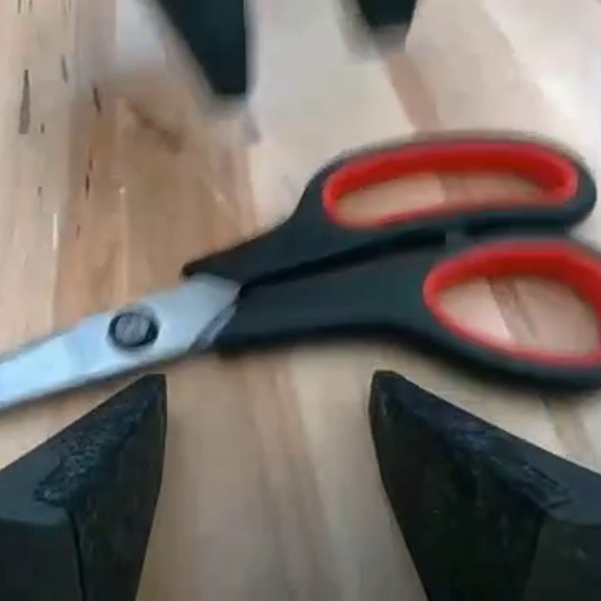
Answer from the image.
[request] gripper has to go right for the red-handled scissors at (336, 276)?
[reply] Yes.
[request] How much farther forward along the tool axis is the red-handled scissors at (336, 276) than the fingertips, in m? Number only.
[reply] 0.022
